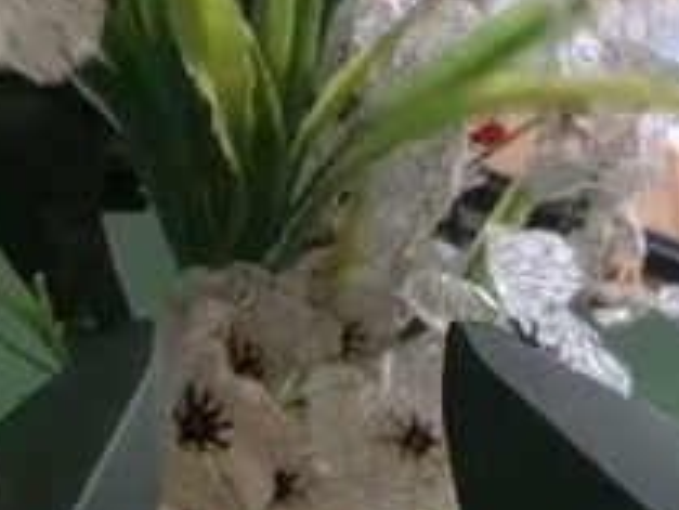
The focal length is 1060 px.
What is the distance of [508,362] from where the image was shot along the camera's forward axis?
96mm

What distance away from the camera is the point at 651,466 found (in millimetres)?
76

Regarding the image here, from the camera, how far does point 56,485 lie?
0.228 ft

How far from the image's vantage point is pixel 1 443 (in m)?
0.075

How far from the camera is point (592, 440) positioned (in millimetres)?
80

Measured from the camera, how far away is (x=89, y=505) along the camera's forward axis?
0.070 m
